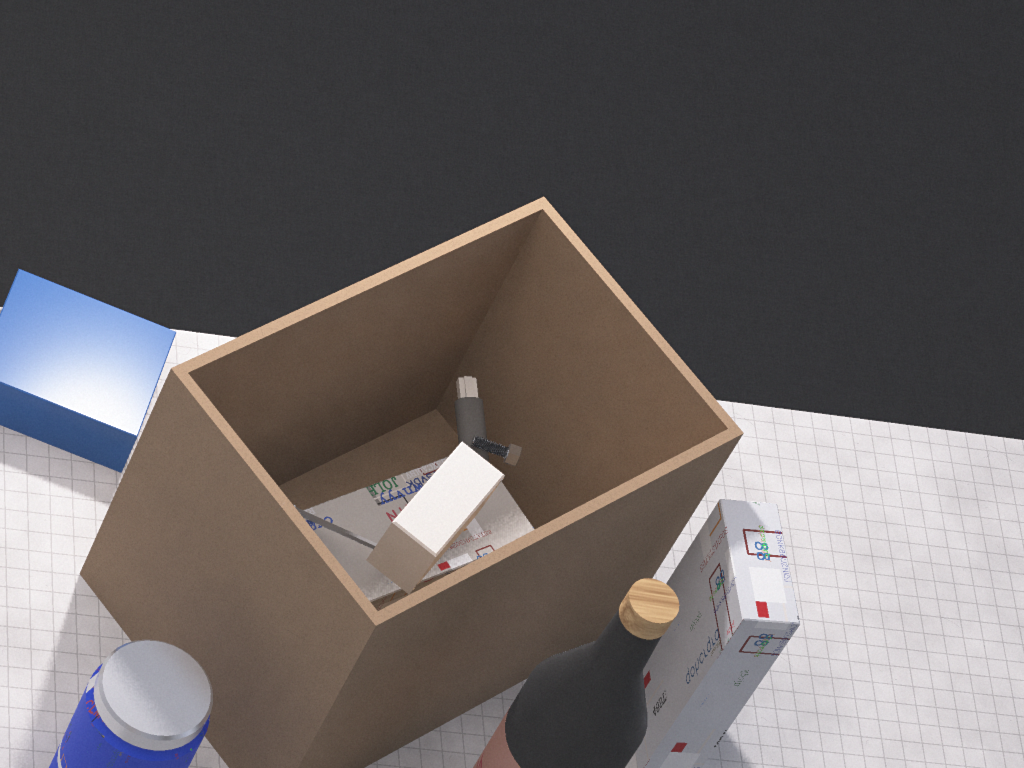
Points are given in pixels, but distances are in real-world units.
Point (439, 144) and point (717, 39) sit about 0.34 meters from each other.
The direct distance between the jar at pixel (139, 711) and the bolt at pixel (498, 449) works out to 0.35 meters.
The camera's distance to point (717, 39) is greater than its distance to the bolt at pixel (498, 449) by 1.37 meters.
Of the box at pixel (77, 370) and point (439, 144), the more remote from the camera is point (439, 144).
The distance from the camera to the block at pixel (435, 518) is 2.56 meters.
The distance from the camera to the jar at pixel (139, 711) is 2.47 meters.
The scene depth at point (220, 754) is 2.62 meters.
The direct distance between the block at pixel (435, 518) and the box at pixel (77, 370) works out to 0.28 meters.
